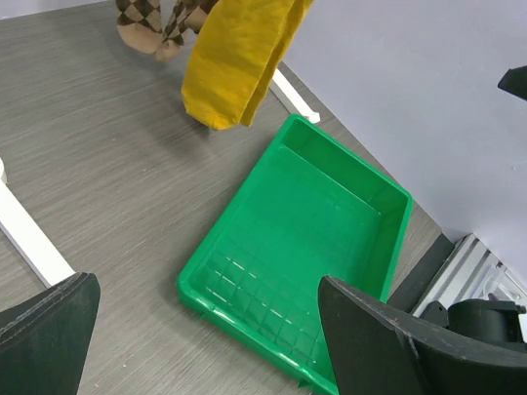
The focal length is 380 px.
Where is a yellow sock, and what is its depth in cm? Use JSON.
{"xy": [245, 38], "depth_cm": 37.2}
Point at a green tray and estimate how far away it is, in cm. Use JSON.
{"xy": [314, 214], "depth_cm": 61.3}
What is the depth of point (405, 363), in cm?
8.3
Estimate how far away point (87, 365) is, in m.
0.405
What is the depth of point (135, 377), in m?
0.416
